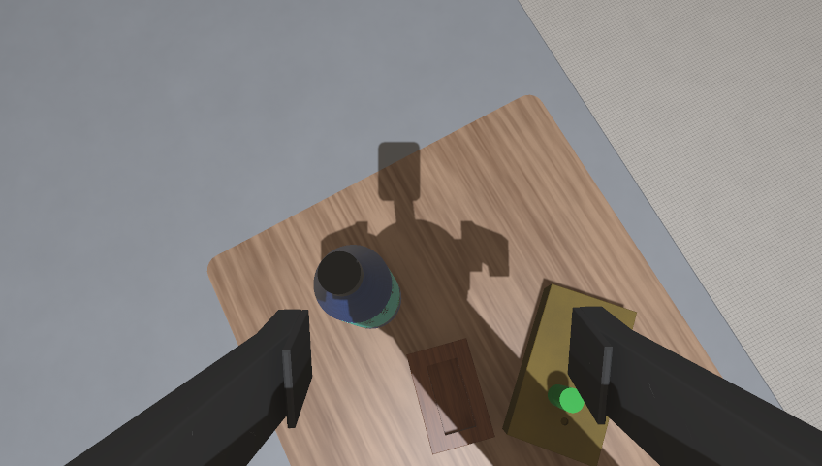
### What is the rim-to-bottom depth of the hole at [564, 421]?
roughly 6 millimeters

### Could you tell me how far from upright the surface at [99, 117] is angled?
roughly 90°

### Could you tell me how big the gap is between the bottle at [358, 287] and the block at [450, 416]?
roughly 36 millimeters

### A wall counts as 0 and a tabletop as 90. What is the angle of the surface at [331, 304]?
roughly 27°

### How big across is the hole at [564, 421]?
roughly 7 millimeters

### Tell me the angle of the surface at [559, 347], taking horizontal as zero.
roughly 0°

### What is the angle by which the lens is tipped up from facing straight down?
roughly 13°

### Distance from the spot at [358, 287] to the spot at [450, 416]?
roughly 187 millimeters

